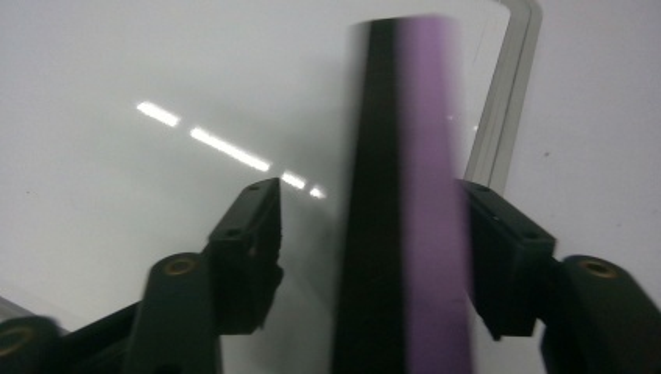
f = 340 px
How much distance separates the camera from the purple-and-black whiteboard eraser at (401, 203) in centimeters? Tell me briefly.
Approximately 7.8 centimetres.
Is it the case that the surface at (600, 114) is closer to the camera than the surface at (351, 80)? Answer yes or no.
no
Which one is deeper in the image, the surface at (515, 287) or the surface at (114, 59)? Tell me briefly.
the surface at (114, 59)
